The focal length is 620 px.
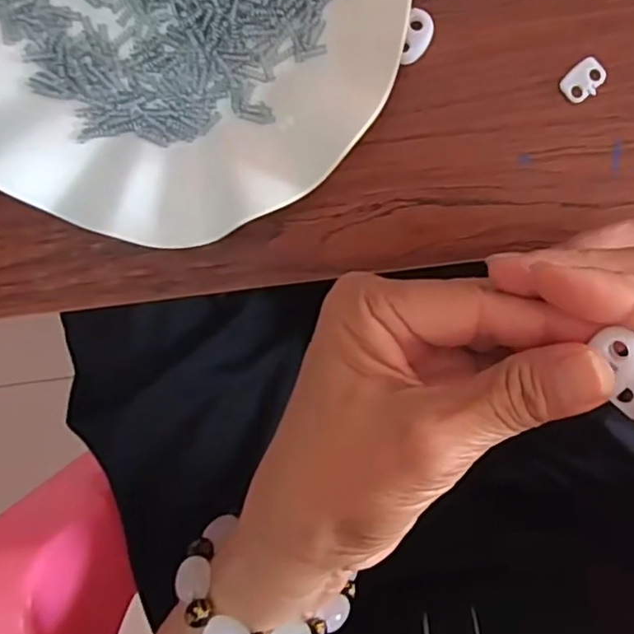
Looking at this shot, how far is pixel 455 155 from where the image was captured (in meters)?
0.253

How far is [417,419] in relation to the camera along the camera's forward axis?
16.8cm

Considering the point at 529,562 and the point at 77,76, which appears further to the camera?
the point at 529,562

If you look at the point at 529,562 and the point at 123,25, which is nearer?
the point at 123,25

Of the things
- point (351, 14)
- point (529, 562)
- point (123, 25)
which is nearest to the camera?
point (351, 14)

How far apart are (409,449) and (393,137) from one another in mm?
143

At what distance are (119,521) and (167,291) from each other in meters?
0.191

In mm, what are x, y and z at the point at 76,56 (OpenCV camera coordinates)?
(-90, -103, 264)

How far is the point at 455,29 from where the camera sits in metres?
0.246

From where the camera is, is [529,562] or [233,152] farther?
[529,562]

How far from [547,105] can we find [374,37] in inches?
3.02

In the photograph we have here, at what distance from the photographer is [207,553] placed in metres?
0.219

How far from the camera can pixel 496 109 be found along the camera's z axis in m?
0.248

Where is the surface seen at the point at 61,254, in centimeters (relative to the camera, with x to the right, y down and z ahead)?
(-10.0, -2.7, 28.3)

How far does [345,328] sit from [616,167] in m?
0.146

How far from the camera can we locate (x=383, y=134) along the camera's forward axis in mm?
256

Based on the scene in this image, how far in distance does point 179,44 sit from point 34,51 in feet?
0.178

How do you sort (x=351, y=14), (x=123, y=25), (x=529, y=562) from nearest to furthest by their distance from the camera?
(x=351, y=14)
(x=123, y=25)
(x=529, y=562)

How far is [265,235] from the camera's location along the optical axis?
0.884 ft

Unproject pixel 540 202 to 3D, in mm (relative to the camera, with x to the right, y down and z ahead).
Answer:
(96, -49, 250)

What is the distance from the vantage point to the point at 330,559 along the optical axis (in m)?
0.181

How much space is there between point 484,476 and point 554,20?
0.230 meters

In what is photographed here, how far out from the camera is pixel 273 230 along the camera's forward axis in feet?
0.880
